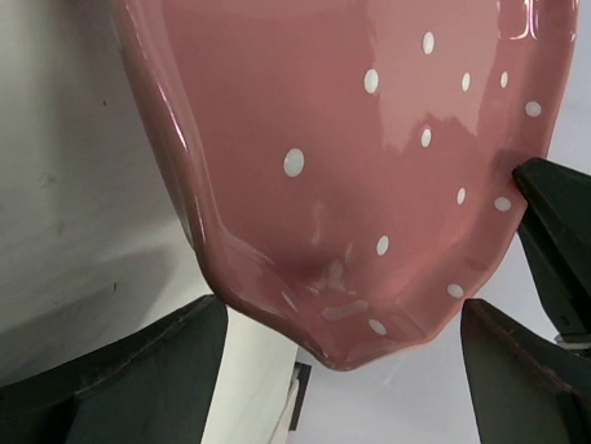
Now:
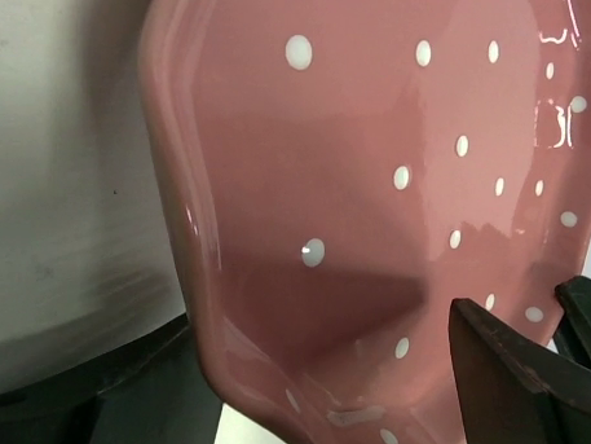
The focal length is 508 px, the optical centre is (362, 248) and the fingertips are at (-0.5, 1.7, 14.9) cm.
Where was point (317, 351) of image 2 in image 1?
[306, 255]
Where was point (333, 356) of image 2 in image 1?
[320, 258]
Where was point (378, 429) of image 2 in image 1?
[367, 319]
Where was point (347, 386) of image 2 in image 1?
[336, 283]
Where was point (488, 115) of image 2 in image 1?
[452, 9]
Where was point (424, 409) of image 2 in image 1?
[408, 298]
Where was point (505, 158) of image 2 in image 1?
[470, 52]
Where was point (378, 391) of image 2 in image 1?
[364, 285]
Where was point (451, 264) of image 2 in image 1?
[423, 162]
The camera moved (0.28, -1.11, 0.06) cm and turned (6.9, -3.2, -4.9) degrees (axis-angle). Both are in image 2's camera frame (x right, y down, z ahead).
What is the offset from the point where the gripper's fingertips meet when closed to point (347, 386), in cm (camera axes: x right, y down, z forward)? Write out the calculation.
Match in image 1: (336, 283)
Lens distortion: small
Corrected for the turn = (336, 283) rotated by (-6.9, 3.2, 4.9) degrees = (359, 344)
Disparity in y = 344 − 386 = -42 px
Pixels from centre = 344 − 248 = 96 px
Depth = (focal length × move down − pixels from centre × move ahead) / disparity = (508 × (-1.11) − 96 × 0.06) / (-42) = (-563.88 − 5.76) / (-42) = -569.64 / (-42) = 13.6 cm
Right of the camera = (x − centre x) × depth / focal length = (347 − 362) × 13.6 / 508 = -0.4 cm
Down from the camera = (y − centre y) × depth / focal length = (386 − 248) × 13.6 / 508 = 3.7 cm
From the fingertips = (right, down, depth) − fingertips = (-0.4, 3.7, 13.6) − (-0.5, 1.7, 14.9) = (0.1, 2.0, -1.3) cm
Is that point where the fingertips would close? yes
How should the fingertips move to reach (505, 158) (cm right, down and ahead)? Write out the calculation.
Match in image 1: (470, 52)
Lens distortion: small
Corrected for the turn = (470, 52) rotated by (-6.9, 3.2, 4.9) degrees = (509, 128)
Disparity in y = 128 − 158 = -30 px
Pixels from centre = 128 − 248 = -120 px
Depth = (focal length × move down − pixels from centre × move ahead) / disparity = (508 × (-1.11) − (-120) × 0.06) / (-30) = (-563.88 − (-7.2)) / (-30) = -556.68 / (-30) = 18.6 cm
Right of the camera = (x − centre x) × depth / focal length = (505 − 362) × 18.6 / 508 = 5.2 cm
Down from the camera = (y − centre y) × depth / focal length = (158 − 248) × 18.6 / 508 = -3.3 cm
From the fingertips = (right, down, depth) − fingertips = (5.2, -3.3, 18.6) − (-0.5, 1.7, 14.9) = (5.7, -5.0, 3.7) cm
Is that point where the fingertips would close? no
